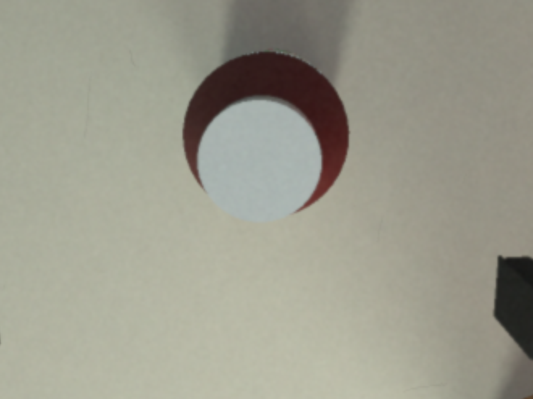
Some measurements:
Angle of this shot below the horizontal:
76 deg
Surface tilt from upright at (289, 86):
25 deg
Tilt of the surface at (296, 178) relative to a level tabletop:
0 deg
